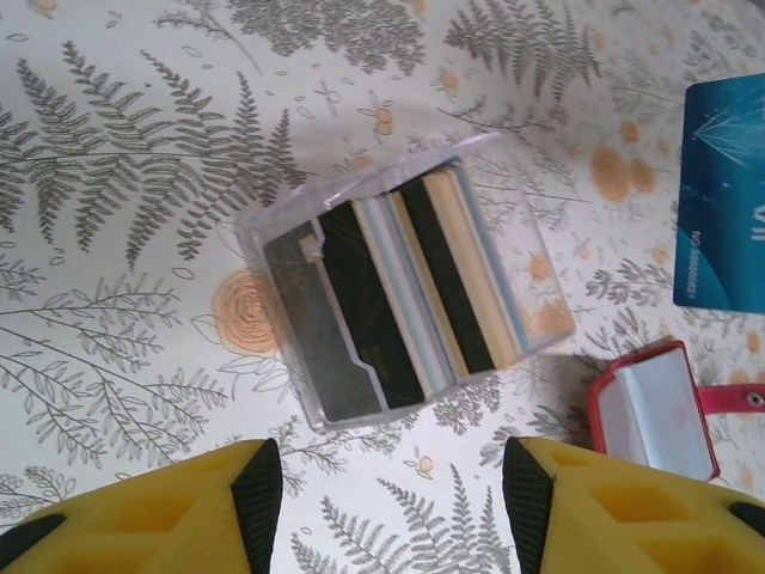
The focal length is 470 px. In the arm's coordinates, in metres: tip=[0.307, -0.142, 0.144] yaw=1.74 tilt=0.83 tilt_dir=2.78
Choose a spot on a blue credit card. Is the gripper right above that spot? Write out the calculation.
Blue credit card: pixel (721, 215)
Where the gripper would land: (253, 429)
Offset right in the picture ≈ 0.132 m
Offset up in the picture ≈ 0.074 m
Picture right, in the arm's axes = (cos(yaw), sin(yaw)) = (cos(1.74), sin(1.74)) = (-0.168, 0.986)
Picture up, in the arm's axes = (-sin(yaw), cos(yaw)) = (-0.986, -0.168)
Move = offset right × picture right + offset up × picture up = 0.132 × (-0.168, 0.986) + 0.074 × (-0.986, -0.168) = (-0.095, 0.118) m
Goal = tip + move = (0.307, -0.142) + (-0.095, 0.118) = (0.212, -0.024) m
Distance to move = √((-0.095)² + 0.118²) = 0.151 m
Lined up (within 0.02 m)? 0.151 ≥ 0.02, so no
